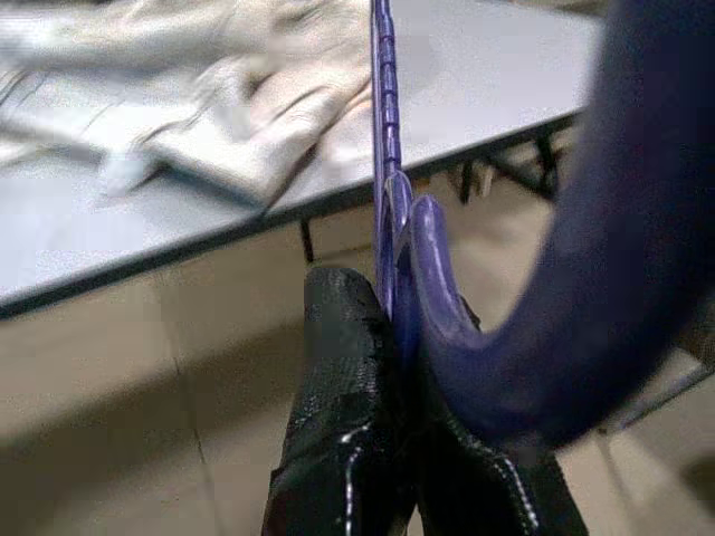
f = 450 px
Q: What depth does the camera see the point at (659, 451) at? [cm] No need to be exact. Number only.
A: 86
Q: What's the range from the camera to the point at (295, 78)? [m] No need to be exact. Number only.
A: 0.36
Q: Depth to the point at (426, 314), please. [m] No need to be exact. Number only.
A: 0.07
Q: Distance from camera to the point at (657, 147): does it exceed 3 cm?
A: Yes.
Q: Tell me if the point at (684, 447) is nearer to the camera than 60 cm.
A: No.
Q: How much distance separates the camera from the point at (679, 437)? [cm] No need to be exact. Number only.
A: 88
